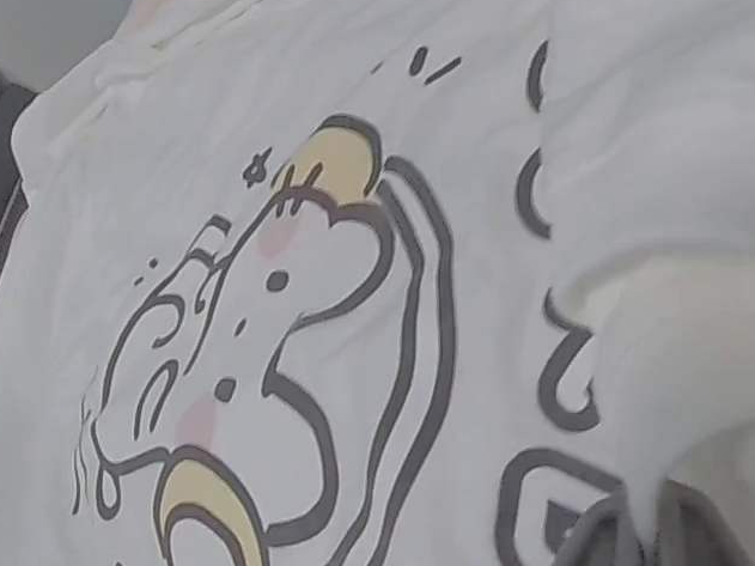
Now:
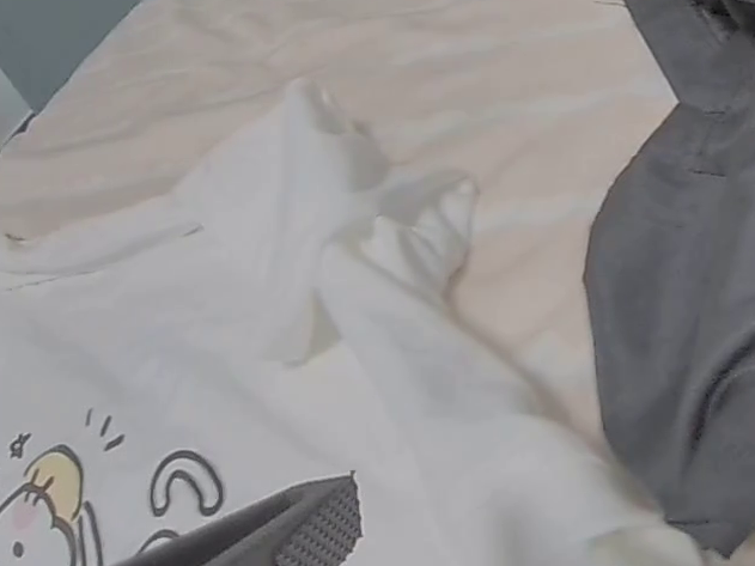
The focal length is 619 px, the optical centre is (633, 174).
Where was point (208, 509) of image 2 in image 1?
[675, 50]
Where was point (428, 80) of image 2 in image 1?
out of view
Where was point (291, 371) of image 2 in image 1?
out of view
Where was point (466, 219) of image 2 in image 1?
out of view
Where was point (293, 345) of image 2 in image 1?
out of view
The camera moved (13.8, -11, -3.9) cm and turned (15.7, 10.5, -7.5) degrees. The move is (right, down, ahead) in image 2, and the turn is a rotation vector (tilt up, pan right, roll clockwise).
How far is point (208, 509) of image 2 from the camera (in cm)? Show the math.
Match in image 1: (675, 50)
Lens distortion: too large to triangulate
Estimated depth ≈ 18.0 cm
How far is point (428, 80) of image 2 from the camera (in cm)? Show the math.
Match in image 1: out of view, so can't triangulate
Estimated depth ≈ 36.1 cm
